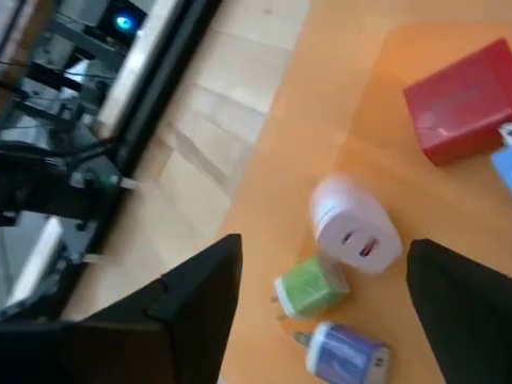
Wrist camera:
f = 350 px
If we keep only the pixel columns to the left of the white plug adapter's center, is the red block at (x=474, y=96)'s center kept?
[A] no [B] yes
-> A
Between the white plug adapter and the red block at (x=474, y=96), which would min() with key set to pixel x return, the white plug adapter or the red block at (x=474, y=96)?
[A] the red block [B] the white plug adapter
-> B
